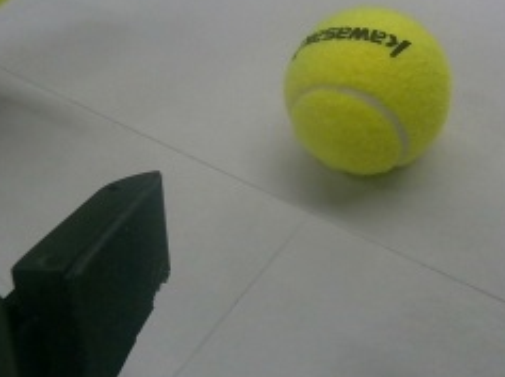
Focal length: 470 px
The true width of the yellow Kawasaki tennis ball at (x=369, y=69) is 61mm.
